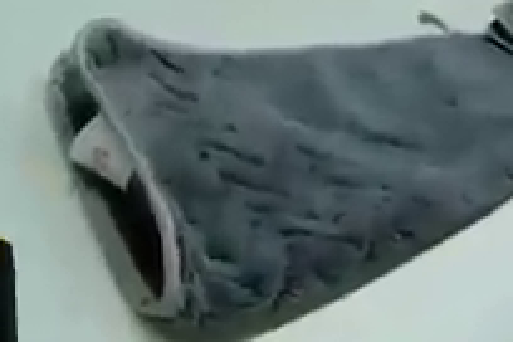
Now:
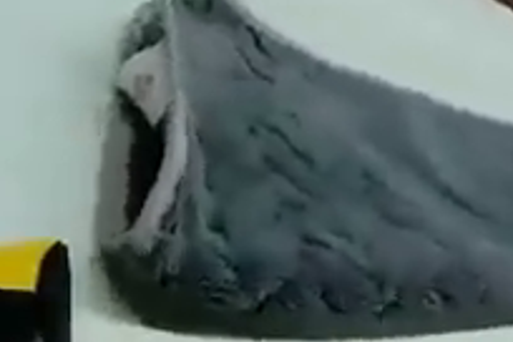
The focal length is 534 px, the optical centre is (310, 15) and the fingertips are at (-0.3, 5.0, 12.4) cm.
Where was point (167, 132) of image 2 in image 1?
[148, 201]
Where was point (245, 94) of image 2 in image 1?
[179, 121]
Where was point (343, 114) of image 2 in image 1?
[263, 99]
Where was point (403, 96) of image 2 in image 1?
[310, 58]
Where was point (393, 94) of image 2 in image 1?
[301, 59]
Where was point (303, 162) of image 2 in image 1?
[252, 164]
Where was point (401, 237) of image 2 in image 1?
[356, 196]
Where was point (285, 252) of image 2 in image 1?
[278, 253]
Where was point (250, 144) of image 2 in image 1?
[206, 168]
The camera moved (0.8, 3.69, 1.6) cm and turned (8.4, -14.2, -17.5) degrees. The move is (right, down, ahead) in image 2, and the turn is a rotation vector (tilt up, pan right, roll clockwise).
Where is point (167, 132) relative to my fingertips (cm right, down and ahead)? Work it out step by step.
In image 1: (148, 201)
Lens distortion: noticeable, but triangulation still works here
Corrected for the turn = (148, 201) rotated by (-8.4, 14.2, 17.5) degrees = (219, 241)
Disparity in y = 241 - 132 = 109 px
Pixels from centre = 241 - 15 = 226 px
Depth = (focal length · move down - pixels from centre · move ahead) / disparity = (534 · 3.69 - 226 · 1.6) / 109 = (1970.46 - 361.6) / 109 = 1608.86 / 109 = 14.8 cm
Right of the camera ≈ -4.1 cm
Down from the camera ≈ 3.4 cm
Offset = (right, down, depth) - fingertips = (-4.1, 3.4, 14.8) - (-0.3, 5.0, 12.4) = (-3.8, -1.6, 2.4) cm
Between the fingers? no
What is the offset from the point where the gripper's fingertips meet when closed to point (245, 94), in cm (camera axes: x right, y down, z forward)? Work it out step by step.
In image 1: (179, 121)
Lens distortion: small
Corrected for the turn = (179, 121) rotated by (-8.4, 14.2, 17.5) degrees = (272, 174)
Disparity in y = 174 - 94 = 80 px
Pixels from centre = 174 - 15 = 159 px
Depth = (focal length · move down - pixels from centre · move ahead) / disparity = (534 · 3.69 - 159 · 1.6) / 80 = (1970.46 - 254.4) / 80 = 1716.06 / 80 = 21.5 cm
Right of the camera = (x - centre x) · depth / focal length = (245 - 310) · 21.5 / 534 = -2.6 cm
Down from the camera = (y - centre y) · depth / focal length = (94 - 15) · 21.5 / 534 = 3.2 cm
Offset = (right, down, depth) - fingertips = (-2.6, 3.2, 21.5) - (-0.3, 5.0, 12.4) = (-2.3, -1.8, 9.1) cm
Between the fingers? no
